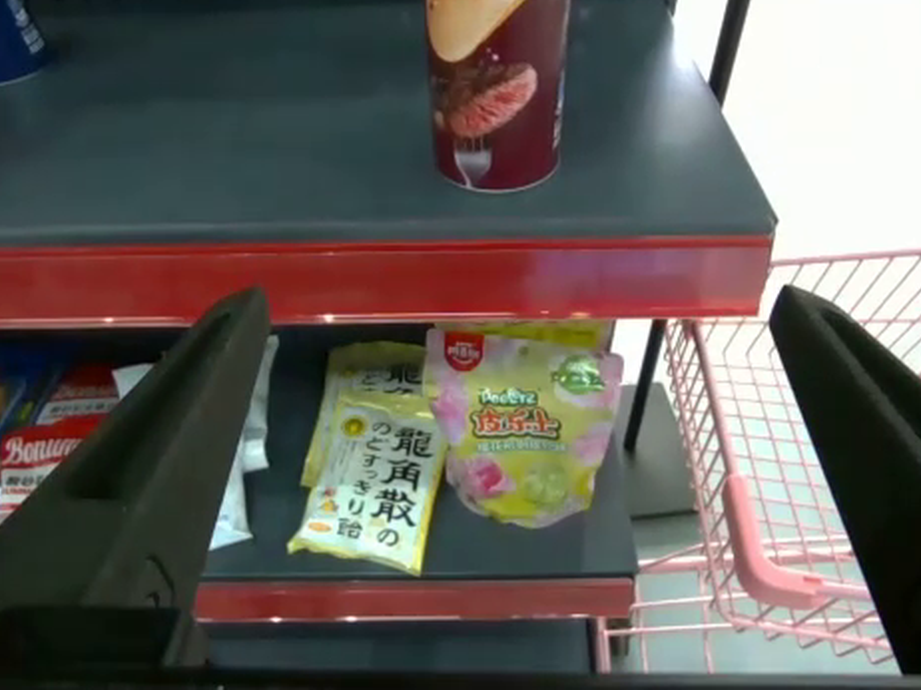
[INFO] grip width for the yellow packet located at <369, 509>: 0.117 metres
[INFO] est. distance the maroon can located at <497, 12> to the yellow packet located at <369, 509>: 0.497 metres
[INFO] the yellow packet located at <369, 509> camera distance: 0.640 metres
[INFO] the yellow packet located at <369, 509> end-to-end length: 0.178 metres
